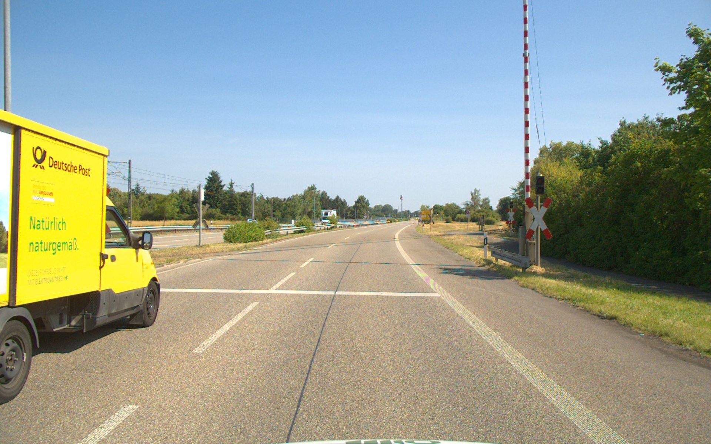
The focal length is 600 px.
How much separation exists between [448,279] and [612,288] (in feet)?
12.9

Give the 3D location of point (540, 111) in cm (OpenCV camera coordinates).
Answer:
(579, -329, 1928)

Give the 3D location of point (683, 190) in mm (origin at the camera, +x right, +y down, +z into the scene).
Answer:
(10143, -844, 18800)

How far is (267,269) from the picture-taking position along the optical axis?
1756 cm

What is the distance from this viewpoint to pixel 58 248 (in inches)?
216

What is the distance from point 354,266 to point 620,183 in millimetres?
10620

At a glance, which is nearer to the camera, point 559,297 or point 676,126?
point 559,297

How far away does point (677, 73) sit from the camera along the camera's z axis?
16.3m

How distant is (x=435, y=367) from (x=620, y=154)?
1876cm

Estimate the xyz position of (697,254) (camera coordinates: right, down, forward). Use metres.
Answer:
(9.72, 1.01, 17.27)

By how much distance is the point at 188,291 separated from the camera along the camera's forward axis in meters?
12.3

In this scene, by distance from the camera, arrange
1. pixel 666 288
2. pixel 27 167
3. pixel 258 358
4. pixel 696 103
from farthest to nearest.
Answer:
1. pixel 666 288
2. pixel 696 103
3. pixel 258 358
4. pixel 27 167

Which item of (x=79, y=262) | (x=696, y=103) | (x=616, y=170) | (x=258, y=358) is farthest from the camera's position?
(x=616, y=170)

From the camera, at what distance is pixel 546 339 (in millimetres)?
7858

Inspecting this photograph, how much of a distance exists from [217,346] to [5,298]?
2.80 m

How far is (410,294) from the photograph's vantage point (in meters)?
12.3

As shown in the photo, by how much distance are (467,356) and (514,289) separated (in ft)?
22.6

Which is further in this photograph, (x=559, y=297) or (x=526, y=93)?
(x=526, y=93)

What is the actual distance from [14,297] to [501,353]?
5.01 m

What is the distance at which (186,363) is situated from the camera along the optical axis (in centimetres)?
626

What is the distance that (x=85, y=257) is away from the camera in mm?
6282

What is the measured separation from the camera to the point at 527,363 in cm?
649

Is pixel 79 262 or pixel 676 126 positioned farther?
pixel 676 126
